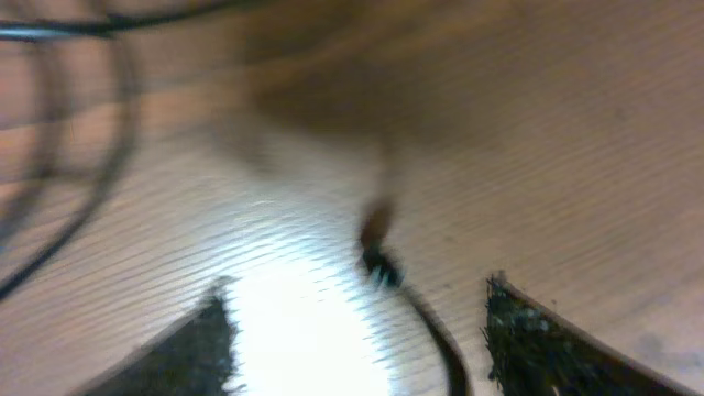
Estimate the true distance between point column 162, row 17 and point column 496, row 134. In inches, please. Format: JSON
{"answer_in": 5.7}

Depth estimate for point column 496, row 134, please. In inches, please. Format: JSON
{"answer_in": 6.2}

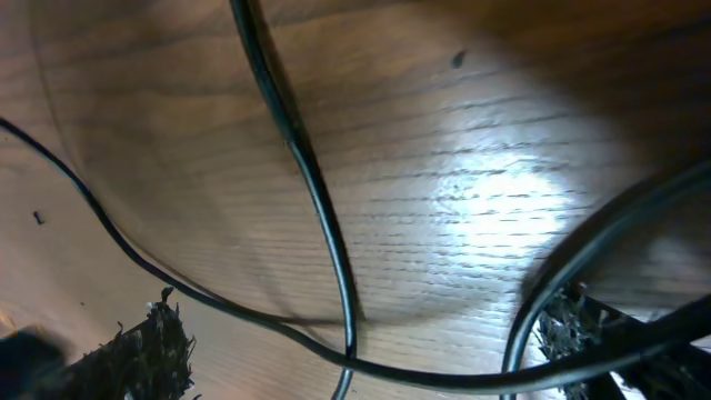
Estimate the true distance between point column 197, row 370 and point column 440, row 261. In inches, please. Format: JSON
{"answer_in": 9.7}

Depth estimate for point column 171, row 163, please. In inches, please. Format: JSON
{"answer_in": 6.0}

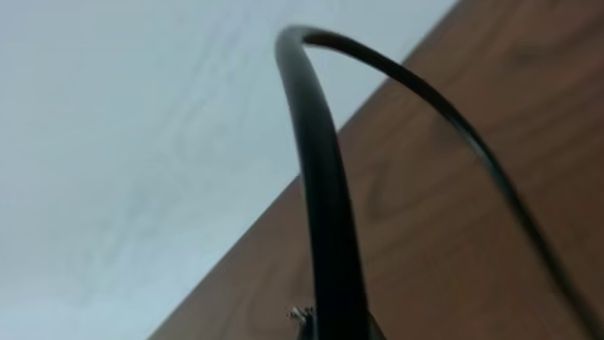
Estimate the true distance between point column 455, row 245 and point column 381, row 0. In inches, please. Format: JSON
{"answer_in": 7.3}

Depth estimate for point column 399, row 150, please. In inches, please. Format: JSON
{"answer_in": 15.3}

